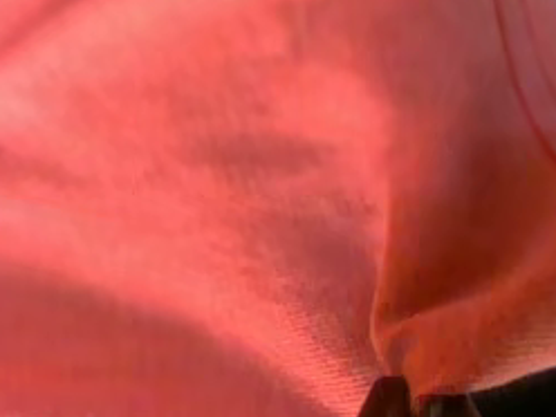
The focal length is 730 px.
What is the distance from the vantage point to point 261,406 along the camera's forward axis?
171 mm

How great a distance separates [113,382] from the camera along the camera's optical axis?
0.608ft

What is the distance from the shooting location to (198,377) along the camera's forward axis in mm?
177

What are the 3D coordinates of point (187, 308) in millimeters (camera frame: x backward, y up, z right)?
(-177, -23, -20)

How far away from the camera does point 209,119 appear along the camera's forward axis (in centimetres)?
17.1

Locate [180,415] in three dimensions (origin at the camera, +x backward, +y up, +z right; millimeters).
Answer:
(-179, -48, -21)

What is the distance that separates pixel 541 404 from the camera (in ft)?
0.93

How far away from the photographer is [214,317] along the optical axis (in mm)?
174

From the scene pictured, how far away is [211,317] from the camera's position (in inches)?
6.88

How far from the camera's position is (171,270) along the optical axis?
0.18 meters

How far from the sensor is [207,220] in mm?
173

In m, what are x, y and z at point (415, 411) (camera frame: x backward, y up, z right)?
(-0.084, -0.023, 0.016)
